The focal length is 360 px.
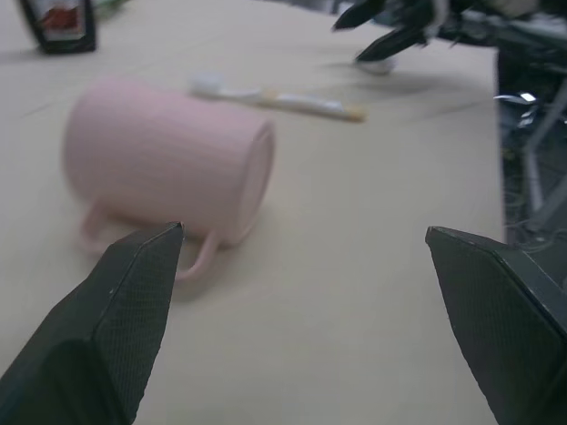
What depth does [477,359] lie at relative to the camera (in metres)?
0.076

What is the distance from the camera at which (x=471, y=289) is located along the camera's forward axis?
0.258 ft

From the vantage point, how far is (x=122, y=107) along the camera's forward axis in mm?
191

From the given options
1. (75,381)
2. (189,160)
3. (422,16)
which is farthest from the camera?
(422,16)

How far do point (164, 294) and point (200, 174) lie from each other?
0.348 feet

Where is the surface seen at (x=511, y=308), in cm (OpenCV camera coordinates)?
(4.2, 1.8, 6.6)

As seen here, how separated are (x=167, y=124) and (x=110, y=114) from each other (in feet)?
0.104

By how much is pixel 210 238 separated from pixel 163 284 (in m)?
0.113

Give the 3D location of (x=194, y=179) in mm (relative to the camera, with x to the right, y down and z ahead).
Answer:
(-45, -17, 184)

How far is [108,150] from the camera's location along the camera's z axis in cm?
18.7

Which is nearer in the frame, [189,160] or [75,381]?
[75,381]

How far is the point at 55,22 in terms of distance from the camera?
394 millimetres

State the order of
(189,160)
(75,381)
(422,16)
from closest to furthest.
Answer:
(75,381)
(189,160)
(422,16)

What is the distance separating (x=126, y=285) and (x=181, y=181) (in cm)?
12.7

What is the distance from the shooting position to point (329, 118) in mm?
361

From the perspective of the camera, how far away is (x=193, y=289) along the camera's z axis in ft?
0.631

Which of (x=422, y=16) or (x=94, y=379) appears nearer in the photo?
(x=94, y=379)

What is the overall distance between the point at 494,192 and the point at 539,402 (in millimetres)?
289

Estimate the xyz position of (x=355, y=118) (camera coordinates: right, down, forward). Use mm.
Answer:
(72, -95, 363)

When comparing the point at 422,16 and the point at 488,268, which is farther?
the point at 422,16

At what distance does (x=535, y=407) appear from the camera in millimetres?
60

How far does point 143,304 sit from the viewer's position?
7.1cm
